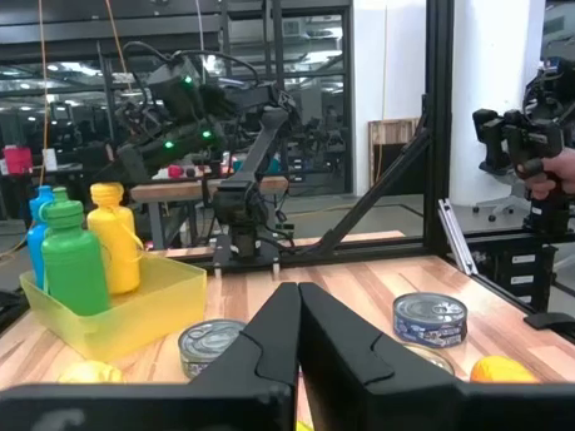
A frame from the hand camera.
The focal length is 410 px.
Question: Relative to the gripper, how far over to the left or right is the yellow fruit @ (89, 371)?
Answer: 16.8cm to the left, more or less.

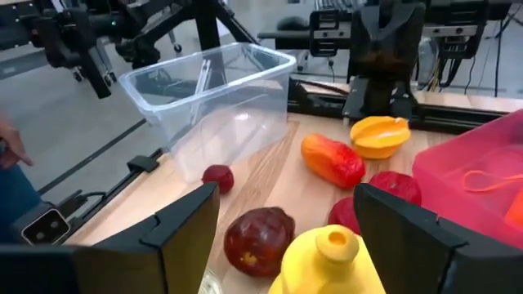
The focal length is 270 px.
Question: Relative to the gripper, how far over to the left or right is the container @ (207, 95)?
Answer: 8.3cm to the left, more or less.

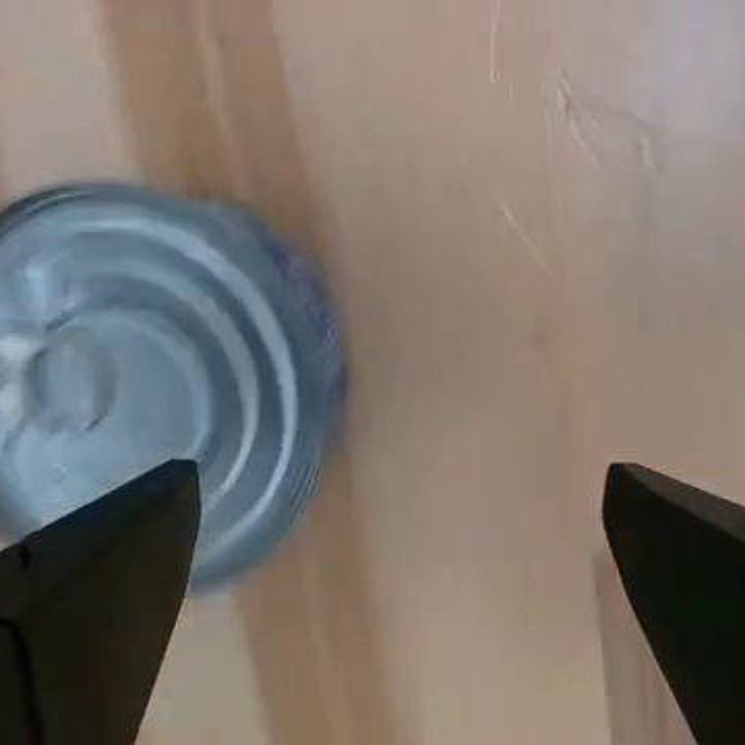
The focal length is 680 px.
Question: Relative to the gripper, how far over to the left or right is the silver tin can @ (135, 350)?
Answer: 5.2cm to the left, more or less.

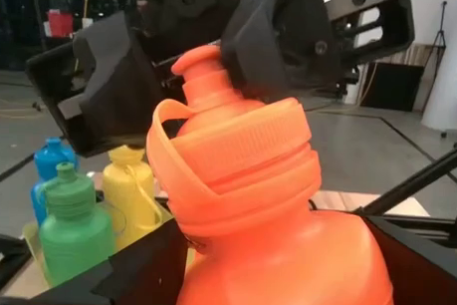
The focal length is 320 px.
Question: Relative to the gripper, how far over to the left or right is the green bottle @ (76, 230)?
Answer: 19.1cm to the left, more or less.

